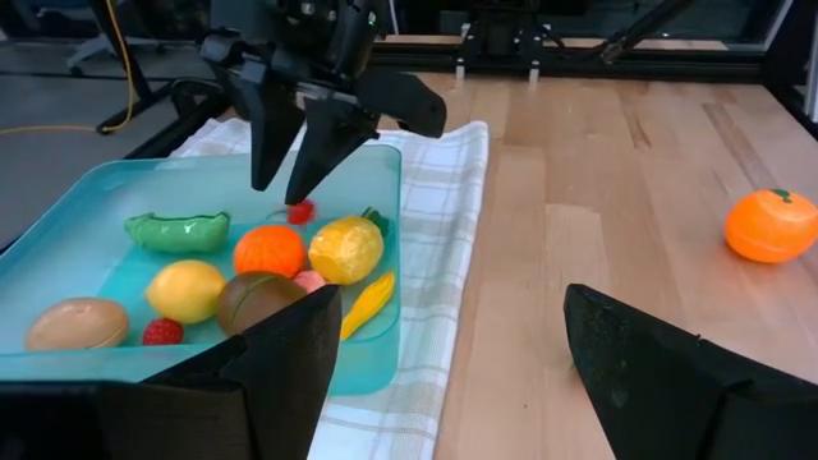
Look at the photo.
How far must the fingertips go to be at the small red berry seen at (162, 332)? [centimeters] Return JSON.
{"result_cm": 23.6}
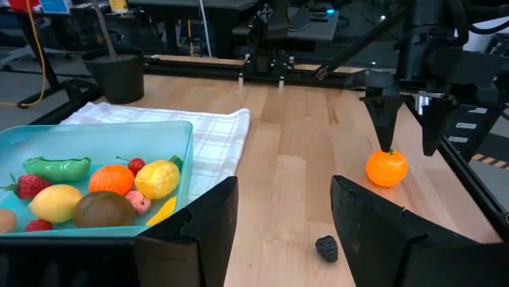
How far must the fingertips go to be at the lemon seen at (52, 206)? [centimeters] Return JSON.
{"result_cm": 29.7}
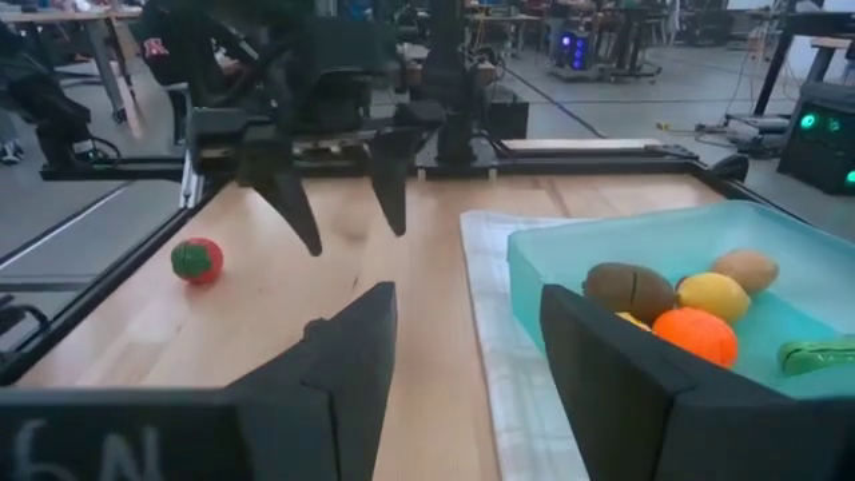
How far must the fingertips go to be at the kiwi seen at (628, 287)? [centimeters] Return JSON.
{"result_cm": 25.9}
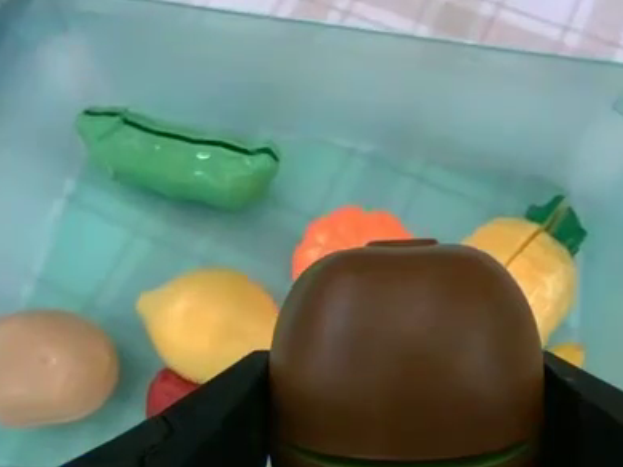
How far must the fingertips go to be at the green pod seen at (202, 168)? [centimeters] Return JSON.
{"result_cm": 14.4}
